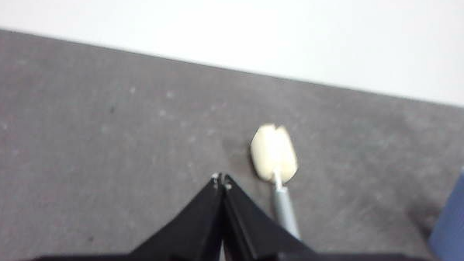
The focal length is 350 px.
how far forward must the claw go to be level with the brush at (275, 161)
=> 289 mm
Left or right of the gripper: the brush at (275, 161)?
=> Right
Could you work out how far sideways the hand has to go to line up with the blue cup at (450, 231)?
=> Right 264 mm
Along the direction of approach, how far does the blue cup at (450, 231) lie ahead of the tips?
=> 220 mm
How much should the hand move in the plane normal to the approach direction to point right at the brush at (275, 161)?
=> Right 70 mm and down 143 mm
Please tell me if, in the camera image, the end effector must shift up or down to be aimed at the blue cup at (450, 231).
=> Down
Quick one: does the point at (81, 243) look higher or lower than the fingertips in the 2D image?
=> Lower
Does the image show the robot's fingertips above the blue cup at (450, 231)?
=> Yes
